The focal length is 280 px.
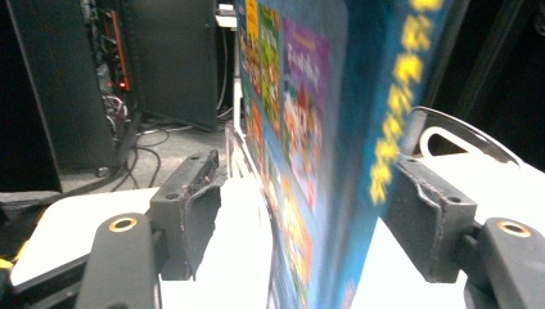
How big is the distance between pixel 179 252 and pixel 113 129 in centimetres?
162.0

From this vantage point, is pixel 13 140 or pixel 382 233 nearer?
pixel 382 233

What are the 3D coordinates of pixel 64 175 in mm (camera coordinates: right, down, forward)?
(-1036, 102, 1377)

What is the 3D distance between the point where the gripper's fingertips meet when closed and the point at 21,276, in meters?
0.322

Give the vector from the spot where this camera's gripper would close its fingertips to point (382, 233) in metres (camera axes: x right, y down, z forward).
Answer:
(0.128, 0.091, 0.237)

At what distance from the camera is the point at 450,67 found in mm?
1343

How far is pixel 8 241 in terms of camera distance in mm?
1017

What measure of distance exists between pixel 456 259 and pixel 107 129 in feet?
4.878

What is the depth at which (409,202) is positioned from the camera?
8.1 centimetres

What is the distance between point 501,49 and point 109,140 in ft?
5.993

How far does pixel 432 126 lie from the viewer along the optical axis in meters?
0.327

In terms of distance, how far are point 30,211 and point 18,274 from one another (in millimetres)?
1144

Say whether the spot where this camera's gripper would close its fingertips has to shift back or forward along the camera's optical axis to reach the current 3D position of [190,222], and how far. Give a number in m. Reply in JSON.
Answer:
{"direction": "back", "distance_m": 0.040}

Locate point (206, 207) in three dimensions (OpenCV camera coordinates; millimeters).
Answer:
(-20, 16, 83)

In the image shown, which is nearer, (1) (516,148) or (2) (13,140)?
(2) (13,140)

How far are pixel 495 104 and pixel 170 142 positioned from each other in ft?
5.892

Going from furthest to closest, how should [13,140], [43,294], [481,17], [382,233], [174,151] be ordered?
1. [174,151]
2. [481,17]
3. [13,140]
4. [382,233]
5. [43,294]

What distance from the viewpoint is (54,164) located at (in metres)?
1.081

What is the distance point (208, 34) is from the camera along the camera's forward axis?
4.464 feet

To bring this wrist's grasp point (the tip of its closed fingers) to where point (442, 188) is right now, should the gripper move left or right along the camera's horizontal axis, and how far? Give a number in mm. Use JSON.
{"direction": "right", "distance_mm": 36}

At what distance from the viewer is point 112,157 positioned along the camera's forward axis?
1.382 m

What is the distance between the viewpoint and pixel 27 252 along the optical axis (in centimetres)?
29.6

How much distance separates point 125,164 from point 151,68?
0.584 meters

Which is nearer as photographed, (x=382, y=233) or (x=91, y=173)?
(x=382, y=233)

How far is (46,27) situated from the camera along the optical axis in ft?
3.346

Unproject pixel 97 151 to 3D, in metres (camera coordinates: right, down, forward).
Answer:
(-0.851, -0.019, 1.340)

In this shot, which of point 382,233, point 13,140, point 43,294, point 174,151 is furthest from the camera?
point 174,151
